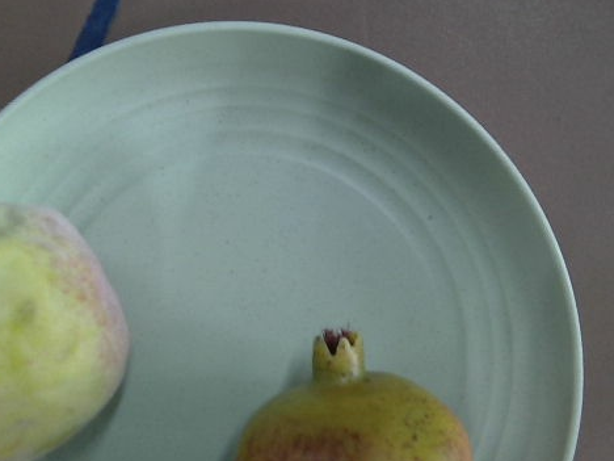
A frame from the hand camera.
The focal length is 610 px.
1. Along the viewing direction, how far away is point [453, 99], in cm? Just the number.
22.3
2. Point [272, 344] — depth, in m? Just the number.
0.223
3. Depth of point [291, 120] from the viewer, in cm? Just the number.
22.0
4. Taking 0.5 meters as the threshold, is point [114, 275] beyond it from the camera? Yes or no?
no
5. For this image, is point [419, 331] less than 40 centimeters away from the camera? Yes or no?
yes
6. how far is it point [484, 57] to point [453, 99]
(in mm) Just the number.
19
